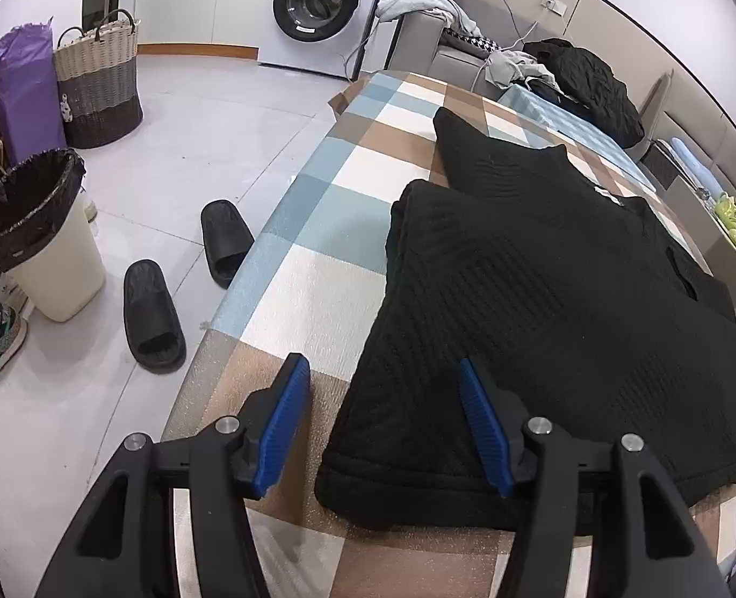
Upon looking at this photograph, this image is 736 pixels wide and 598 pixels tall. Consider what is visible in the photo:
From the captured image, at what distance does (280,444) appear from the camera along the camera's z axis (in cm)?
8.4

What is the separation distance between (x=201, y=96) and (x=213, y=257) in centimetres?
130.1

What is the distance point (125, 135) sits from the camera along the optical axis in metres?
1.09

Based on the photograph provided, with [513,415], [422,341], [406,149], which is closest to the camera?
[513,415]

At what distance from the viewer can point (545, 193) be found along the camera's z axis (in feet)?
0.93

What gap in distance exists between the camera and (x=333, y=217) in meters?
0.23

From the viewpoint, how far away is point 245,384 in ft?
0.46

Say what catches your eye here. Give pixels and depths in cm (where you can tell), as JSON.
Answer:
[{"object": "table", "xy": [307, 282], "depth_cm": 18.9}, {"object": "bin", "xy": [43, 239]}, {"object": "woven basket", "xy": [100, 78]}, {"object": "black garment", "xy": [554, 303], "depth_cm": 17.5}]

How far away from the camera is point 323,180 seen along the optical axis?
0.824ft

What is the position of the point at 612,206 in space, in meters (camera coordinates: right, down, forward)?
(0.314, -0.114, 0.328)

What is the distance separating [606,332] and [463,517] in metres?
0.15

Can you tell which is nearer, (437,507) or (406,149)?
(437,507)

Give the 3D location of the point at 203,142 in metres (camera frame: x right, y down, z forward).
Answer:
(-0.702, -0.647, 1.159)

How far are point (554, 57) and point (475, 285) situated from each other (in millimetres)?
2069

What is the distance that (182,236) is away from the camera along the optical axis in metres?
0.86

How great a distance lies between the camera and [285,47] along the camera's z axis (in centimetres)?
169.1

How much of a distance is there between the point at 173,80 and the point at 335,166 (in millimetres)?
2177

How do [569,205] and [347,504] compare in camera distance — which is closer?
[347,504]
